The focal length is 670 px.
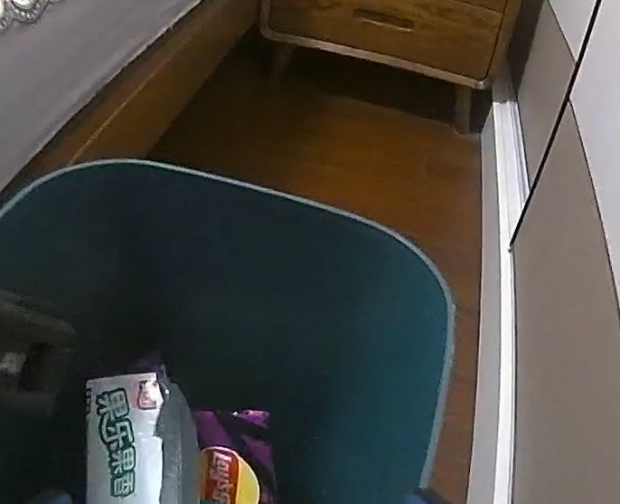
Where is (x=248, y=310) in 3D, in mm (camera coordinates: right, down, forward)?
(-36, 34, 388)

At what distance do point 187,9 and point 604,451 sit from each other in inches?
32.03

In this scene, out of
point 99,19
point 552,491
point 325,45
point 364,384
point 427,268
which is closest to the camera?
point 427,268

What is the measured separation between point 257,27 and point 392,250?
43.77 inches

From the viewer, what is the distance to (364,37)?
49.81 inches

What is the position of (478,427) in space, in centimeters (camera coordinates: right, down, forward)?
(20.5, 20.5, 77.0)

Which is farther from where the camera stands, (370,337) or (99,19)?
(99,19)

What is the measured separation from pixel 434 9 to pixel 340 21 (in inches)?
7.18

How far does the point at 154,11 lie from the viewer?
817mm

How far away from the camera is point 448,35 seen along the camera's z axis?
123.0 cm

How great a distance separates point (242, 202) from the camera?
348 millimetres

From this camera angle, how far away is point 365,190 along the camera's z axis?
113.7 centimetres

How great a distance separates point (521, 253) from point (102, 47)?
58.1 cm

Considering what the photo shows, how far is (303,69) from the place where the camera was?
1431mm

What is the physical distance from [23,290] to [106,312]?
0.224 feet

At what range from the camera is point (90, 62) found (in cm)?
68.0

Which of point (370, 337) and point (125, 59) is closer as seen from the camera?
point (370, 337)

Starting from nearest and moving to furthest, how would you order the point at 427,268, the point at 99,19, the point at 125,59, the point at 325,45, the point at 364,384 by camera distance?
the point at 427,268
the point at 364,384
the point at 99,19
the point at 125,59
the point at 325,45

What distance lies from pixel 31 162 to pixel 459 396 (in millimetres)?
580

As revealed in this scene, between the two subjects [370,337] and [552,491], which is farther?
[552,491]

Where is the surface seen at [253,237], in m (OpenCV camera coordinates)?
(-0.030, -0.008, 0.359)

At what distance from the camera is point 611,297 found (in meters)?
0.506

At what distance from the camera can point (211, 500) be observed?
0.391 m
